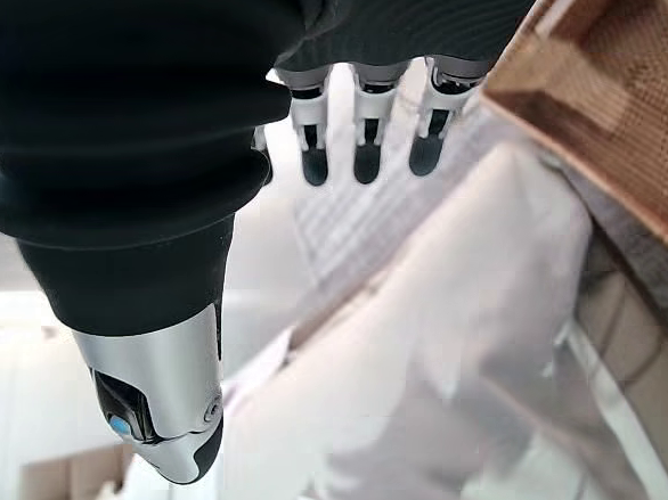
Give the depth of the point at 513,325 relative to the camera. Around 36.1 cm
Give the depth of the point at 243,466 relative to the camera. Around 57.0 cm
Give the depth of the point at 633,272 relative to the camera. Around 39.6 cm
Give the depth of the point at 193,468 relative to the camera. Around 7.7 cm
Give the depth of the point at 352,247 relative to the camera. Around 105.4 cm
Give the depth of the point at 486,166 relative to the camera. Around 49.2 cm
